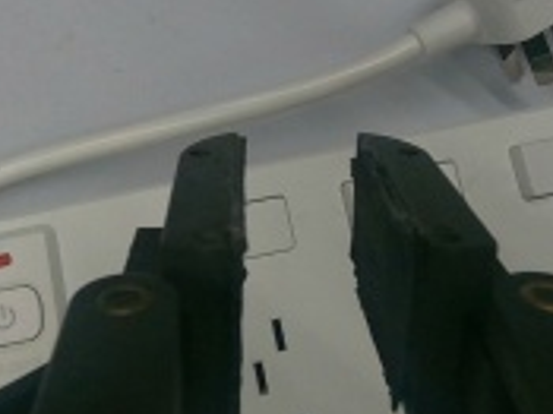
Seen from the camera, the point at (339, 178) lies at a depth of 173 millimeters.
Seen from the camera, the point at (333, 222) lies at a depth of 172 millimeters.
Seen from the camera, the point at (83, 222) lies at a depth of 171 millimeters.
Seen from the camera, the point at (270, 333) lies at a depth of 170 millimeters.
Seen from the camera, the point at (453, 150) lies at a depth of 175 millimeters.
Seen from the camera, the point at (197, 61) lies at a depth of 202 millimeters.
